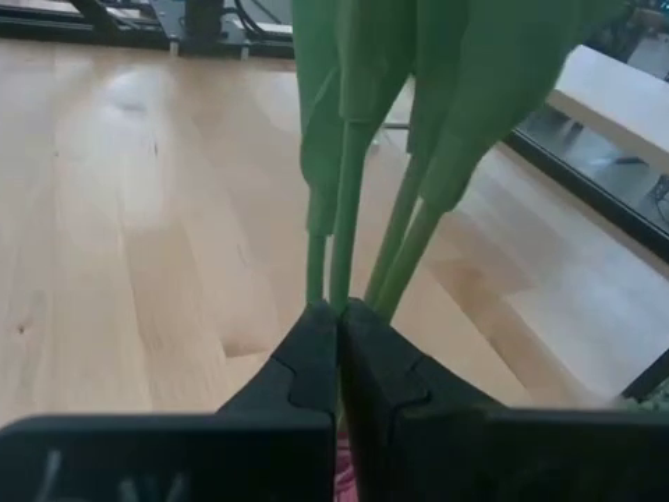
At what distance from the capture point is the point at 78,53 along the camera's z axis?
54.5 cm

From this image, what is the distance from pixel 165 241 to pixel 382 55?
0.920 ft

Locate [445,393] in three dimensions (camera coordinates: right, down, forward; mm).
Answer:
(15, 20, 64)

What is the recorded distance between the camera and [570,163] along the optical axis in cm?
60.6

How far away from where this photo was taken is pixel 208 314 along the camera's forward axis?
29.0 cm

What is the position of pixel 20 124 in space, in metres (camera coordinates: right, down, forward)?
(-0.296, -0.119, 0.397)

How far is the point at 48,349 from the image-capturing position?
0.240 m

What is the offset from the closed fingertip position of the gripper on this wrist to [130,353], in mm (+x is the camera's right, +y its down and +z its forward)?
(-119, 42, 143)

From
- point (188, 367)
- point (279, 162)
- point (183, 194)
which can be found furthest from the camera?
point (279, 162)

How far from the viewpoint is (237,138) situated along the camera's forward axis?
1.562ft

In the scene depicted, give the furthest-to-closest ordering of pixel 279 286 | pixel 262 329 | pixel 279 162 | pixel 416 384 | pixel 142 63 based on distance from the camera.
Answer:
1. pixel 142 63
2. pixel 279 162
3. pixel 279 286
4. pixel 262 329
5. pixel 416 384

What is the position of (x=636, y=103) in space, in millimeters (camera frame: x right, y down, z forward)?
(235, -115, 374)

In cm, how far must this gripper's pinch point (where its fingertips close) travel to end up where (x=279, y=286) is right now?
22.0

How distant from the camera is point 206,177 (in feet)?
1.337

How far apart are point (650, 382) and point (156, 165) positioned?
41.6cm

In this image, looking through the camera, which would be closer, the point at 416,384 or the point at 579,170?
the point at 416,384

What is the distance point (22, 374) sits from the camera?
0.225 meters

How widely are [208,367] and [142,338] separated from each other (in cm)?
4.4

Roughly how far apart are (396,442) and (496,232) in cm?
42.8

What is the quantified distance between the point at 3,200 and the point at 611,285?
0.523m

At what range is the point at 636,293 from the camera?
0.439 m

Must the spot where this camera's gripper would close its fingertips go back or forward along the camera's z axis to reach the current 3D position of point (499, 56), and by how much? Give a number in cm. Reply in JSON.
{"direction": "back", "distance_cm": 2.2}

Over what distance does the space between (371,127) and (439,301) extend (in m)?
0.282

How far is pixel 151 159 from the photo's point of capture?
1.333ft

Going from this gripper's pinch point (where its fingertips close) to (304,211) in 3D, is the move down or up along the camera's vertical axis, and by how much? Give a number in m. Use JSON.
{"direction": "up", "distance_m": 0.054}

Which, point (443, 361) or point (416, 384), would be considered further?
point (443, 361)

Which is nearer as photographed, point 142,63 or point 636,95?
point 636,95
